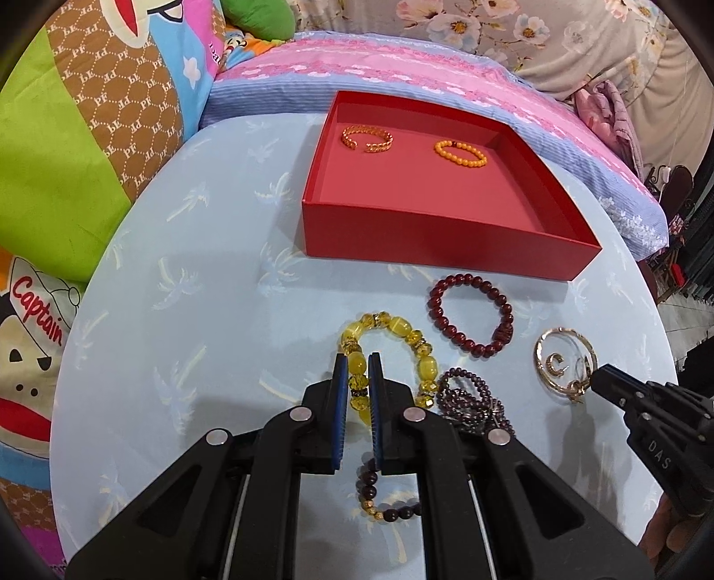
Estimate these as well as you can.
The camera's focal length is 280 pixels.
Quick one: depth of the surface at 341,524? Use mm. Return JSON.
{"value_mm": 103}
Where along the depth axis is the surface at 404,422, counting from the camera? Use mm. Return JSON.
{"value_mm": 71}
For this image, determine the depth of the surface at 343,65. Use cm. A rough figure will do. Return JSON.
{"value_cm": 41}
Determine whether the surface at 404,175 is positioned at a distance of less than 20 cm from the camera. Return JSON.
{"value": false}
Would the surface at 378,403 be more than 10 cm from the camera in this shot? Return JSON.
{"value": false}
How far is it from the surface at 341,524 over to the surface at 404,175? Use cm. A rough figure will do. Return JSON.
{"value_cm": 29}
